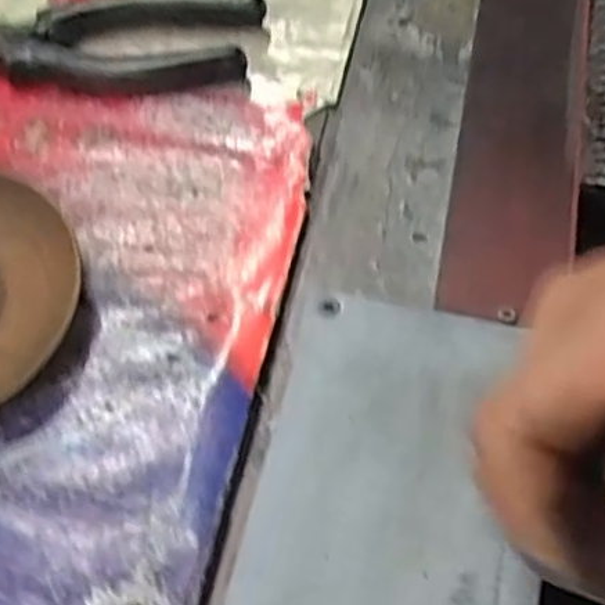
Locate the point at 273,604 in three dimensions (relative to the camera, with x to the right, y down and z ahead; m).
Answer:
(-0.009, 0.095, 0.250)

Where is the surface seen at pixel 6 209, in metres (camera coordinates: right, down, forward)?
(-0.119, -0.037, 0.328)

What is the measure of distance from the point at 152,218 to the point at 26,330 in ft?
0.232

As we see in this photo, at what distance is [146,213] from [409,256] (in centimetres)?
10.9

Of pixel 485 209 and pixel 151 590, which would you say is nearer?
pixel 151 590

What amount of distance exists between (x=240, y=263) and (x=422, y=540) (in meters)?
0.129

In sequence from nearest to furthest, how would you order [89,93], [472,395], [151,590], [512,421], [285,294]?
[512,421] → [151,590] → [472,395] → [285,294] → [89,93]

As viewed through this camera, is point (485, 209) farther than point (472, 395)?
Yes

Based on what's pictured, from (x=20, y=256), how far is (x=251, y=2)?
0.535 feet

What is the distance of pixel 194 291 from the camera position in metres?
0.319

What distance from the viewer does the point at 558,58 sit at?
0.380 metres

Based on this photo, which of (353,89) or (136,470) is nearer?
(136,470)

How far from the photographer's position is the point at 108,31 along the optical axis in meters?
0.386

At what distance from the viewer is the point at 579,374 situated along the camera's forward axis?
0.188 m

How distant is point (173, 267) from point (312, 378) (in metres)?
0.075

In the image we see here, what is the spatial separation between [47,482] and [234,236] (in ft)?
0.398

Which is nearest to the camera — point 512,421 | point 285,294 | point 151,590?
point 512,421

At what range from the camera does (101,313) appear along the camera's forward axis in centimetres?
31.5

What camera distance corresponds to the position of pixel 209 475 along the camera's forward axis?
0.276m

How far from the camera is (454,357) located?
29.3cm

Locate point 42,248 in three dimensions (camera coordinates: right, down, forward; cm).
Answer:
(-10.2, -2.1, 31.9)

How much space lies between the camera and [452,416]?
0.282 m

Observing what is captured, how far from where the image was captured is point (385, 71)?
0.381m
